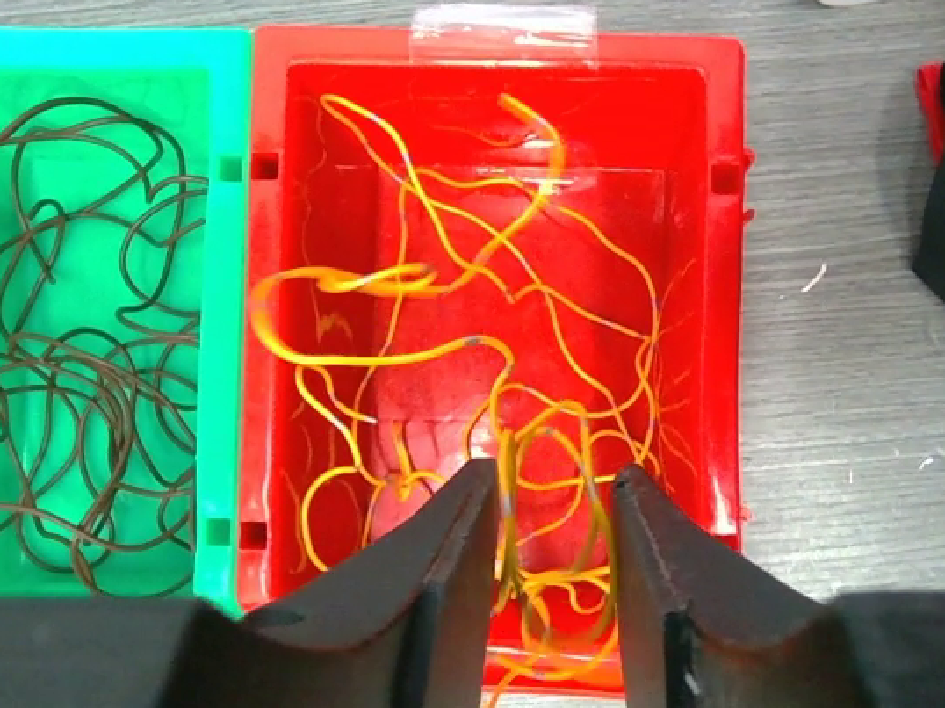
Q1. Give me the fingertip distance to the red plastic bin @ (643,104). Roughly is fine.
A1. About 11 cm straight-line.

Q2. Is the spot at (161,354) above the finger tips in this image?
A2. Yes.

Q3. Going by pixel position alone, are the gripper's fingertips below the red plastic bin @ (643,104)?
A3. Yes.

